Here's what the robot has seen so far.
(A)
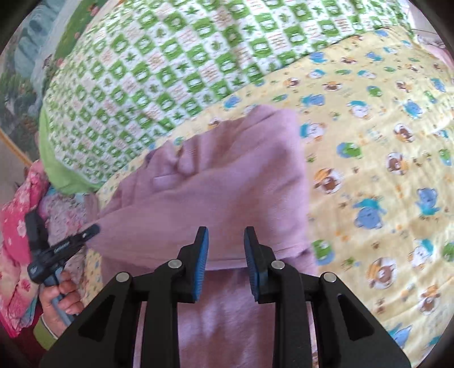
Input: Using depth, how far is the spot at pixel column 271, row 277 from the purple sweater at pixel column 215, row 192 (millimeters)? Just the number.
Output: 136
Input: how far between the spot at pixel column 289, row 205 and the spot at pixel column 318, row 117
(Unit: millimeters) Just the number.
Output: 134
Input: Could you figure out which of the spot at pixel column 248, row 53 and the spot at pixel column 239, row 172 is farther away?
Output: spot at pixel column 248, row 53
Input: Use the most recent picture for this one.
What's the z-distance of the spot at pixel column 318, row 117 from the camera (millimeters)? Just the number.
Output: 194
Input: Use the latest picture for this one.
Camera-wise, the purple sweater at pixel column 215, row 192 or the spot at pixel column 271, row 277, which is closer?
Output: spot at pixel column 271, row 277
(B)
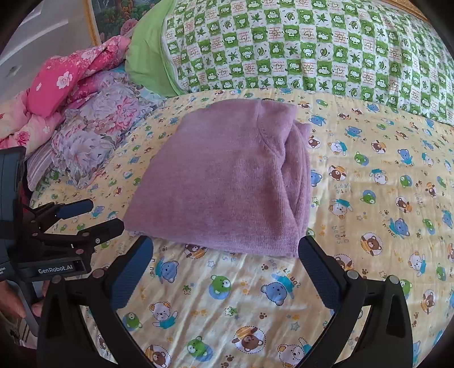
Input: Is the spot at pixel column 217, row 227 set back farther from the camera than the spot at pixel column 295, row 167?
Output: no
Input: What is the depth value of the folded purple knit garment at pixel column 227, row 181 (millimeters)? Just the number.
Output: 186
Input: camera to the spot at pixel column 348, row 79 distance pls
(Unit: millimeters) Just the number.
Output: 288
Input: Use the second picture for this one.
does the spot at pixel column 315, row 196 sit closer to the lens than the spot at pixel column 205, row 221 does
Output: no
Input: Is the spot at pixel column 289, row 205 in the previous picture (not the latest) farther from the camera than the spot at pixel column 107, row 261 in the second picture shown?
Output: no
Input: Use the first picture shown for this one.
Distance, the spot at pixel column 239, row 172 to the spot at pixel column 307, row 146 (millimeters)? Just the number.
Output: 92
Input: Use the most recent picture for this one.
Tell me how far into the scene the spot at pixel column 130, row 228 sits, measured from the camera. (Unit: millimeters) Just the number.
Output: 212
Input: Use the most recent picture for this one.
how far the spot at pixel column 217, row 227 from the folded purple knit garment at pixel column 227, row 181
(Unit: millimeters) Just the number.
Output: 51
